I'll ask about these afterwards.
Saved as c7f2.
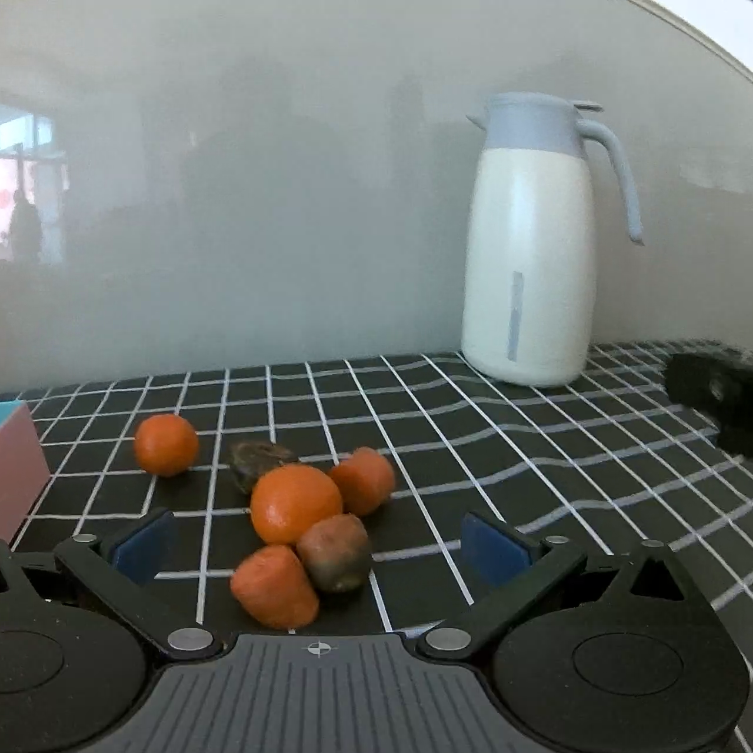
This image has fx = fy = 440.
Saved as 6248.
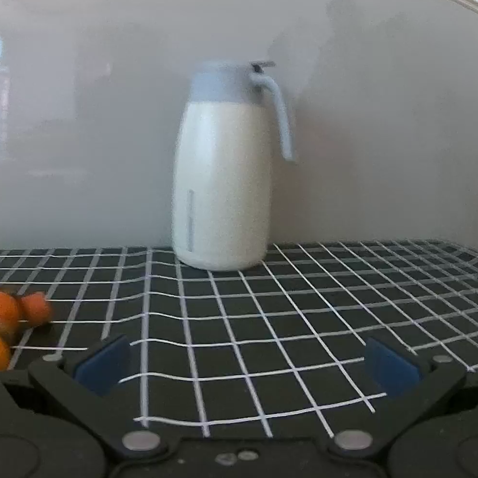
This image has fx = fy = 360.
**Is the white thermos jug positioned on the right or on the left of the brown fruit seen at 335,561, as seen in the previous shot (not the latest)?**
right

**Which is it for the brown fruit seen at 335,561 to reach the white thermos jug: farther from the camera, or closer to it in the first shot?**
farther

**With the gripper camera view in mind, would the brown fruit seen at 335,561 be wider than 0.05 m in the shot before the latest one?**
no

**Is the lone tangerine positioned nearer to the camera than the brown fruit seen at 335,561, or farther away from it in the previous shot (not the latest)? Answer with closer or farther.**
farther

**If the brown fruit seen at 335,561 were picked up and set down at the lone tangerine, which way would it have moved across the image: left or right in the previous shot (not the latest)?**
left

